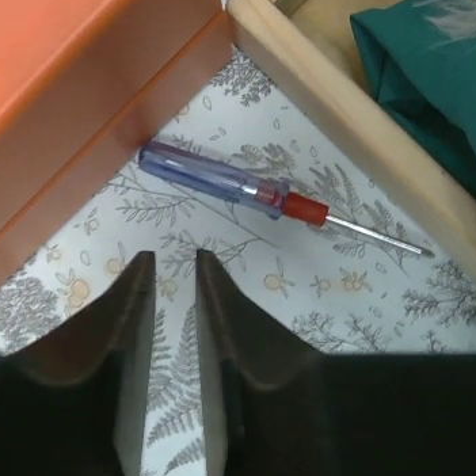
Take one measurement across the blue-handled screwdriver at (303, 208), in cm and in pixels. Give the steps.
Physical size ≈ 16.3 cm
Endpoints: (140, 150), (433, 254)
Size in pixels = sqrt((433 - 140)^2 + (254 - 150)^2) = 311 px
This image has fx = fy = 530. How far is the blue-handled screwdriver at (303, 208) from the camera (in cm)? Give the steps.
Distance from the camera = focal length * physical size / size in pixels = 530 * 16.3 / 311 = 27.8 cm
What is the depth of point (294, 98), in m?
0.276
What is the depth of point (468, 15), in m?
0.195
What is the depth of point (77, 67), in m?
0.167
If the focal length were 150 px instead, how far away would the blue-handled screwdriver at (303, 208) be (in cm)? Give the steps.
Distance from the camera = focal length * physical size / size in pixels = 150 * 16.3 / 311 = 7.9 cm
